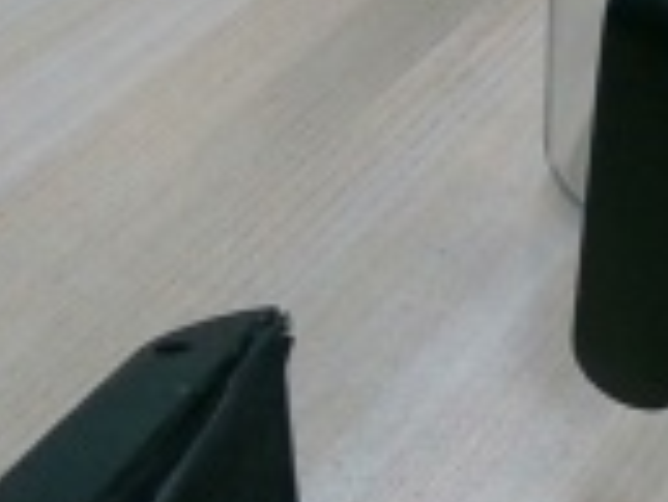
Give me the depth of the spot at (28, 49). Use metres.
0.217 metres

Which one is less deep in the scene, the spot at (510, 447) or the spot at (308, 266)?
The spot at (510, 447)

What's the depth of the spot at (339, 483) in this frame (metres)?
0.155 metres

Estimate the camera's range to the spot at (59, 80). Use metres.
0.211 metres

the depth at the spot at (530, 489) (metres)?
0.150 metres

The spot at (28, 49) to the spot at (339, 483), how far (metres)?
0.105 metres

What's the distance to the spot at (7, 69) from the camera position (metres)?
0.214 metres

